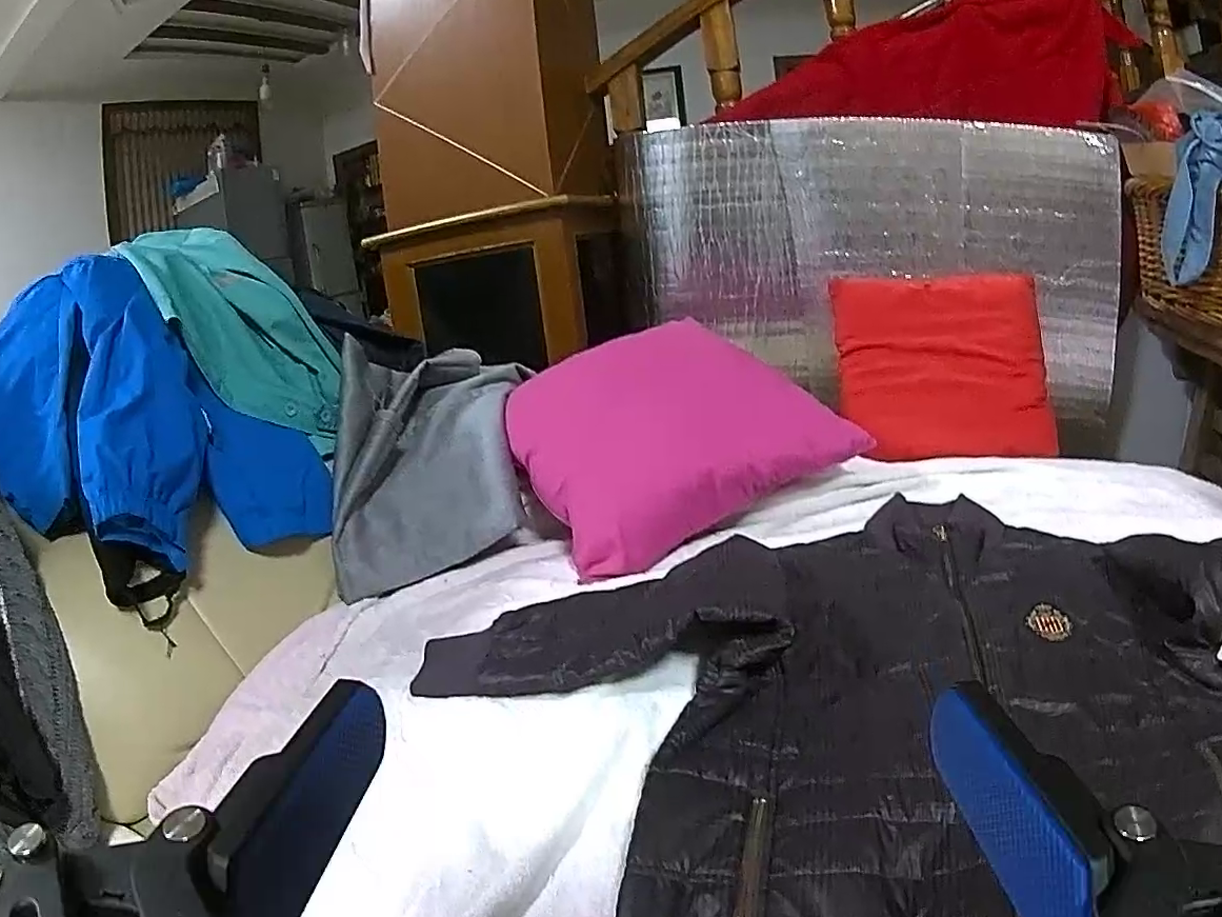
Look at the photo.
Question: If this image were split down the middle into two tiles, which tile would hold the red-orange pillow at x=943, y=363, right or left?
Answer: Right

Question: Suppose the red-orange pillow at x=943, y=363 gets bumped leftward in the photo. Does that move it toward the centre?
Answer: Yes

